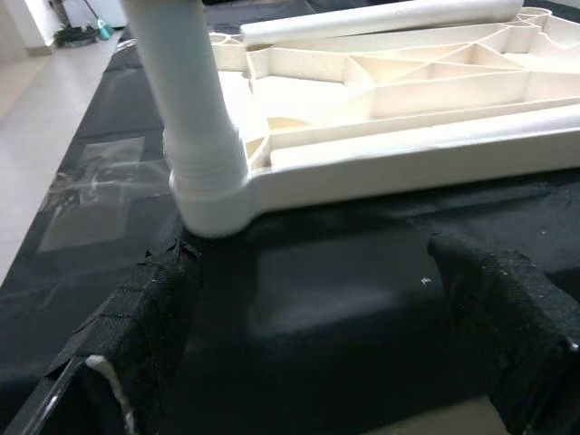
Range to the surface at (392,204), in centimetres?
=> 19
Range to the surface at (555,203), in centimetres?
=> 19
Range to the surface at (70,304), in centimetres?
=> 16
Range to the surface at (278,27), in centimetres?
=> 33
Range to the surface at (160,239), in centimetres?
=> 18
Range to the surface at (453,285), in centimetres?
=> 9
